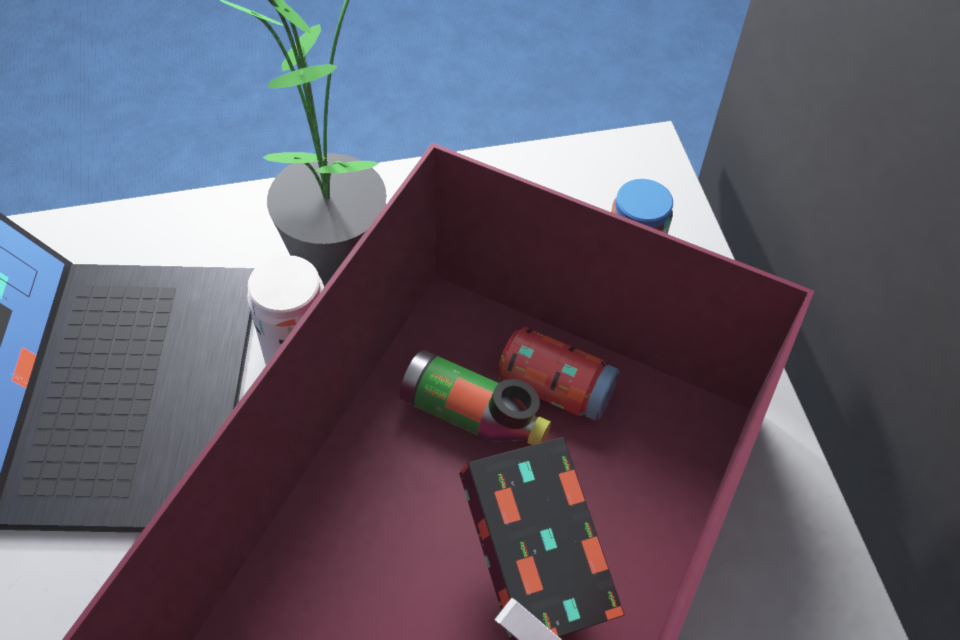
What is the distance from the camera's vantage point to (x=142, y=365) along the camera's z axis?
1117 millimetres

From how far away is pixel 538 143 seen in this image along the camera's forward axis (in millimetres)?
1340

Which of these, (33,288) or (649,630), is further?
(33,288)

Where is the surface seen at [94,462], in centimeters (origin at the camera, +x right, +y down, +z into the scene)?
(-39.8, 14.7, 104.9)

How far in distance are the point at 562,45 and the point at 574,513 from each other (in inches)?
67.55

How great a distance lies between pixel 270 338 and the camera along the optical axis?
1045 millimetres

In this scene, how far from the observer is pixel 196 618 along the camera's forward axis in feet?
3.10

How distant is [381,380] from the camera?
3.689 ft

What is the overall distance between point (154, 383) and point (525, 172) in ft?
1.73

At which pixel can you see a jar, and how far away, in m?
[559, 372], 1.064 m

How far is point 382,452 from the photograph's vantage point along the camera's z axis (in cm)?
107.4

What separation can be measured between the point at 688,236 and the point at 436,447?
0.42 metres

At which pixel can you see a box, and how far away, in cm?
[540, 537], 90.4 cm

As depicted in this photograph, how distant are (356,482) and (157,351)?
275 millimetres

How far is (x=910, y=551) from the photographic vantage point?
108.7 cm

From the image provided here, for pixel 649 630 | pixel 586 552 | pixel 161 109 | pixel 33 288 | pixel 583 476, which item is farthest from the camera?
pixel 161 109

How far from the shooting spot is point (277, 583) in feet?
3.25

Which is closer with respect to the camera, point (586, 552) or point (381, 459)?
point (586, 552)

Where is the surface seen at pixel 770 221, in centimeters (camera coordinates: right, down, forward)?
(36.8, -12.5, 128.8)
